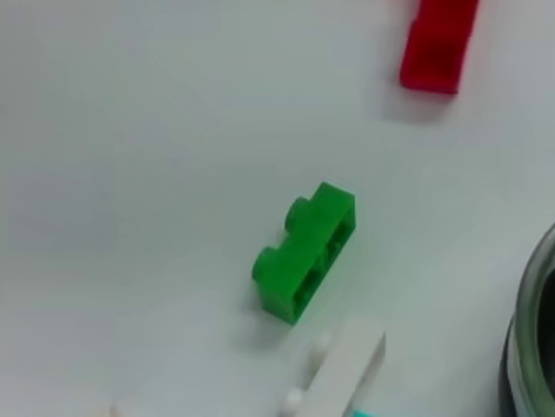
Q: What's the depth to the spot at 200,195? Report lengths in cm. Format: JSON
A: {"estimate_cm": 26.6}
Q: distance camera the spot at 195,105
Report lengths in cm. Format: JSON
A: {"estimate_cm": 28.0}
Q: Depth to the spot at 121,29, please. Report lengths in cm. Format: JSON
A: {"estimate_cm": 29.5}
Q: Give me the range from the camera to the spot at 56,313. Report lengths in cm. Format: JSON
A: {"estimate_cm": 25.3}
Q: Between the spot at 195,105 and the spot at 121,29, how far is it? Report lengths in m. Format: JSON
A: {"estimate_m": 0.036}
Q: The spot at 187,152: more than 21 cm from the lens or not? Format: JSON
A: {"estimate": true}
